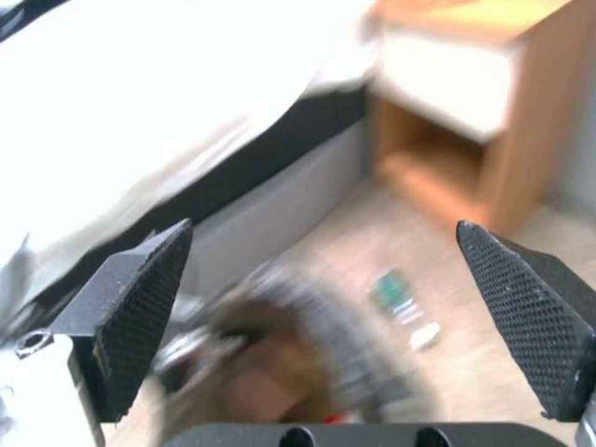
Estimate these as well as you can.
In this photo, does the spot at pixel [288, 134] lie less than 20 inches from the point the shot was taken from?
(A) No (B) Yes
(A)

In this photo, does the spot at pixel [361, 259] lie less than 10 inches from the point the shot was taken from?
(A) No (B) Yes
(A)

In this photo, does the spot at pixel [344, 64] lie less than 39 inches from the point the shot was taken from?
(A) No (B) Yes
(B)

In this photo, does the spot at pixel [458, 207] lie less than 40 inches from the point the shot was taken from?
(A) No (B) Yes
(B)

